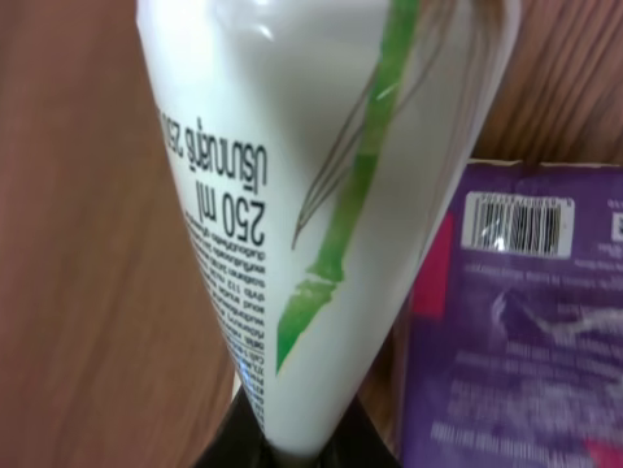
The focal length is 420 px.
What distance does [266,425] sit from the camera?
68 millimetres

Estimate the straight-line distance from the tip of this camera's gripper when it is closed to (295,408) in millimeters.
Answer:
30

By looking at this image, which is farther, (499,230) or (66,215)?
(66,215)

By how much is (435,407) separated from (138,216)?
209mm

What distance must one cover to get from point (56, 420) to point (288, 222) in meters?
0.335

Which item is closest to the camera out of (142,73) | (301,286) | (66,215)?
(301,286)

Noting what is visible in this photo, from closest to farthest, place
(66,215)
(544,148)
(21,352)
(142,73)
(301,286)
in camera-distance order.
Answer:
(301,286) < (544,148) < (142,73) < (66,215) < (21,352)

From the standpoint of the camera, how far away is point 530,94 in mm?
189

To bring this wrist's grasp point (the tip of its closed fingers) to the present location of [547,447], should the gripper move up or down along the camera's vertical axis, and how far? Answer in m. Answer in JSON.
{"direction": "down", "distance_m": 0.036}

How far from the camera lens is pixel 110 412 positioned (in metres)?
0.284

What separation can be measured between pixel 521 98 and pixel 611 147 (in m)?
0.042

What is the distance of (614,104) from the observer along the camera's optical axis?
17.9cm

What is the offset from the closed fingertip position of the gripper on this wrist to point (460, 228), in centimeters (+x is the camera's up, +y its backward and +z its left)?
(3.6, -5.1, -5.4)

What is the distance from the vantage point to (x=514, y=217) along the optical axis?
5.52 inches

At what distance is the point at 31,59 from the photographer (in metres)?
0.299

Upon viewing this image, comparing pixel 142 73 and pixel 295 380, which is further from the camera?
pixel 142 73

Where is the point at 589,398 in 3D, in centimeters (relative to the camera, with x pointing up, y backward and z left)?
(-5.2, -13.6, -8.8)

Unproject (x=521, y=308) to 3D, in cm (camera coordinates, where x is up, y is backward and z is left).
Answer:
(-2.5, -14.1, -6.9)

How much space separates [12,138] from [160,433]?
0.243 m

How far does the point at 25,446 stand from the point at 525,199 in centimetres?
38.4

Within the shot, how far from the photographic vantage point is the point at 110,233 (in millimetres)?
278

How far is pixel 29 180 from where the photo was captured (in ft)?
0.997

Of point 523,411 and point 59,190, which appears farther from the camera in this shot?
point 59,190

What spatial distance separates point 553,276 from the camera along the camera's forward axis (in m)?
0.136

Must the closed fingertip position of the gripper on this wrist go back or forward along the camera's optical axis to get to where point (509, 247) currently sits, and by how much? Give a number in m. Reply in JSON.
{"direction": "forward", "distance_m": 0.046}

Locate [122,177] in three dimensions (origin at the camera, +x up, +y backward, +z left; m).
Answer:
(0.037, -0.273, 0.125)
